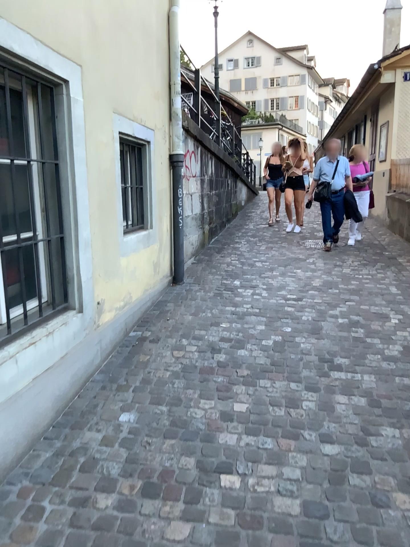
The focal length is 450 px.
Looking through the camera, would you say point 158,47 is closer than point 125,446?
No

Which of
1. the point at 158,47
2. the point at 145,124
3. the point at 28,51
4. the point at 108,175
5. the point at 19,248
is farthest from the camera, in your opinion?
the point at 158,47

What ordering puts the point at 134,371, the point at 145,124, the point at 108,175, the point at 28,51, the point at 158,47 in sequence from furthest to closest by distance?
the point at 158,47 > the point at 145,124 > the point at 108,175 > the point at 134,371 > the point at 28,51

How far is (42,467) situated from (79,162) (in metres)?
1.66

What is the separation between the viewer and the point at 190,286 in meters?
4.81

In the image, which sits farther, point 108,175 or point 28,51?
point 108,175

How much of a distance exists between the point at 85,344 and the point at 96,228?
2.43 feet

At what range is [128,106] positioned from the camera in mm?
3500

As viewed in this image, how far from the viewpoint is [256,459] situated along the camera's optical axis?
2084mm

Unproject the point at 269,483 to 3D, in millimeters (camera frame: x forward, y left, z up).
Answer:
(1937, -277, -917)

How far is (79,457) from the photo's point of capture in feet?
6.88

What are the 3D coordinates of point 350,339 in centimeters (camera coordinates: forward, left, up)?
(344, -111, -55)

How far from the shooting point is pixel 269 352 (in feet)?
10.6

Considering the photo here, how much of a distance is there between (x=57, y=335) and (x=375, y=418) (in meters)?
1.77

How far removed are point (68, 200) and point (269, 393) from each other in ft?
5.37

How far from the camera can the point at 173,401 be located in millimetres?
2568

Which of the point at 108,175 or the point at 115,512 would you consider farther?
the point at 108,175

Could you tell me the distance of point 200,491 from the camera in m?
1.88

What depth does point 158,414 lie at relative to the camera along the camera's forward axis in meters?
2.44

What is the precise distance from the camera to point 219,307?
4.15 metres

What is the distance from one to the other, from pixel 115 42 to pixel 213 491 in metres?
2.91

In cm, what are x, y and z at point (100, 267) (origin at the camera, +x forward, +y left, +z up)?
(305, 70, 0)

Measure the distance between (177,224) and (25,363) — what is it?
2.92 meters
